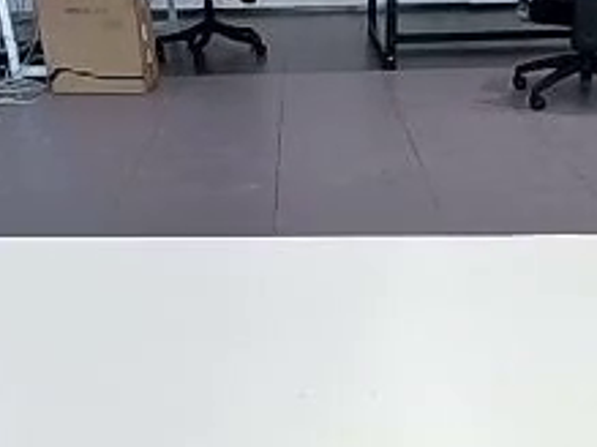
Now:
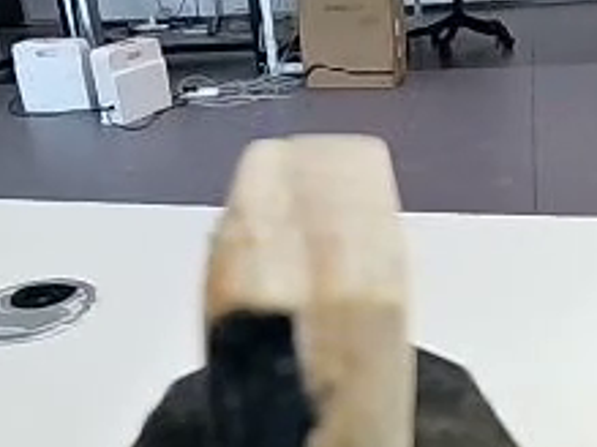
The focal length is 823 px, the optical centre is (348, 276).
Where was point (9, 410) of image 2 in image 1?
out of view
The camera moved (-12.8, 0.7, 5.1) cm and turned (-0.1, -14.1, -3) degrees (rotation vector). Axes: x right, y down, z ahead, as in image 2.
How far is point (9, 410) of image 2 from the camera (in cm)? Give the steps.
In image 1: out of view, so can't triangulate
Depth ≈ 28.3 cm
